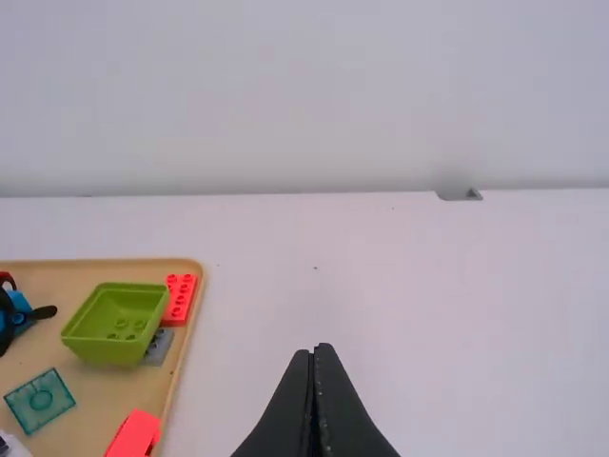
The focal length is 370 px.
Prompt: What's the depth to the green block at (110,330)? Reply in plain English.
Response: I'd say 11.5 in.

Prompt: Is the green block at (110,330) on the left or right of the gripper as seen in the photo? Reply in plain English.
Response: It's left for the green block at (110,330).

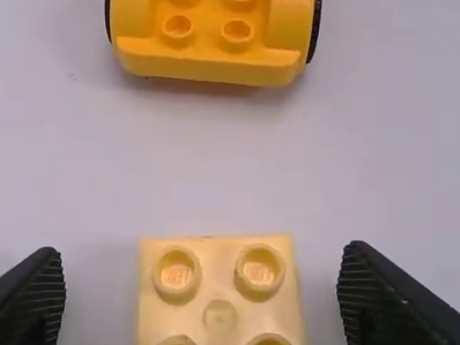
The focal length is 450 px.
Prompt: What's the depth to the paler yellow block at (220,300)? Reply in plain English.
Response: I'd say 3.3 in.

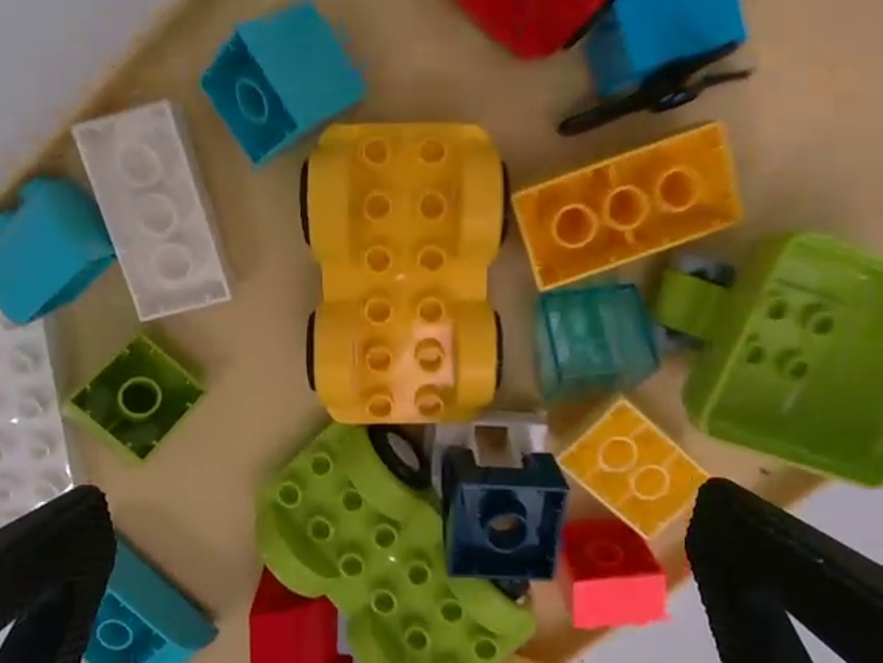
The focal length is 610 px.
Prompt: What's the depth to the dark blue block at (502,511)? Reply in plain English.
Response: I'd say 7.0 in.

